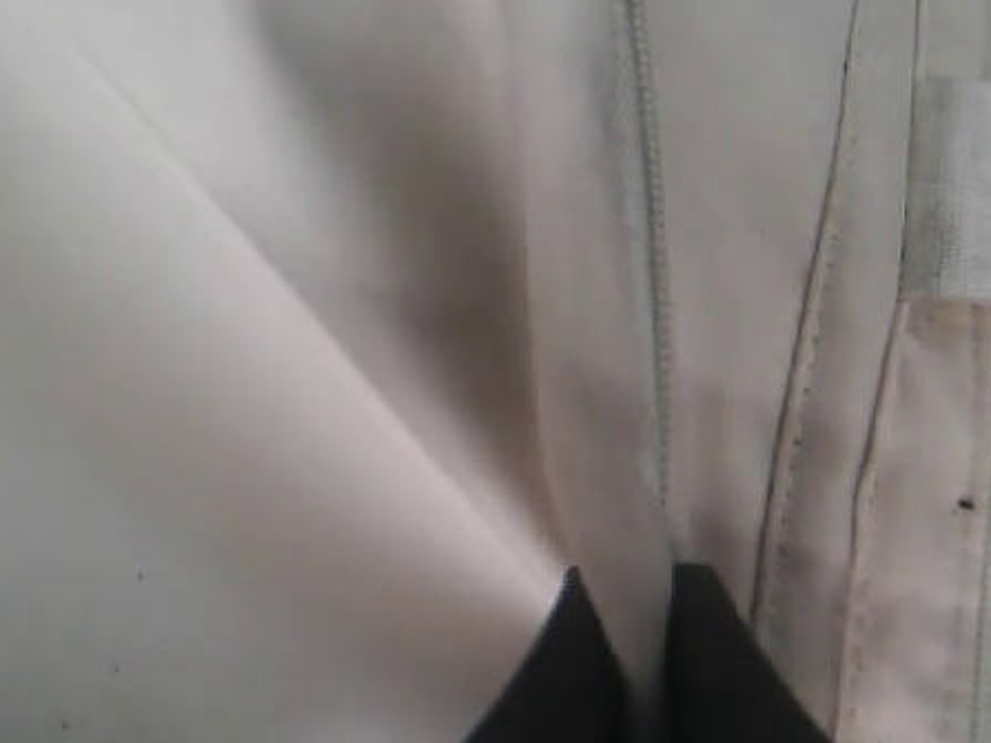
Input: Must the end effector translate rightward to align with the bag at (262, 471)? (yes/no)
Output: no
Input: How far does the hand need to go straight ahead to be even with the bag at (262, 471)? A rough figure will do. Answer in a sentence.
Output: The bag at (262, 471) lies ahead of the gripper tips, along the gripper axis, by 11 centimeters.
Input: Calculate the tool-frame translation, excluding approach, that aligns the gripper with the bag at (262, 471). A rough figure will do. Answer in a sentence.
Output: To center the bag at (262, 471) on the tool axis, the gripper moves 8 centimeters to the left and 3 centimeters down.
